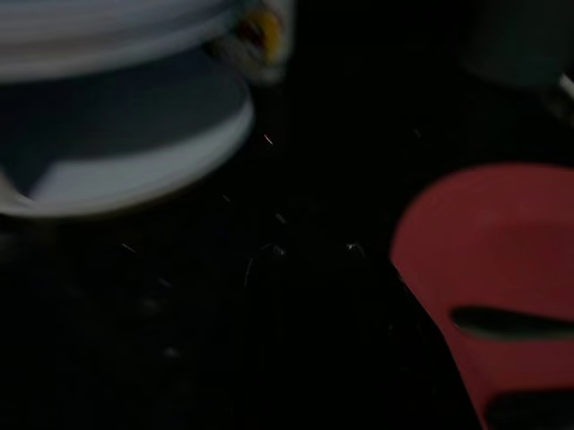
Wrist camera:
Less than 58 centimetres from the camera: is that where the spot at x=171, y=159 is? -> Yes.
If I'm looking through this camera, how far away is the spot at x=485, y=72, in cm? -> 38 centimetres.
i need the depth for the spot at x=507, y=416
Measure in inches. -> 5 inches.
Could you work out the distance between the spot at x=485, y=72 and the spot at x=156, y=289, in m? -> 0.39 metres.
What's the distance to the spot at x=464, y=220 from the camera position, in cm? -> 22 centimetres.
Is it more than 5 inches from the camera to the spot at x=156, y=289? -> Yes.
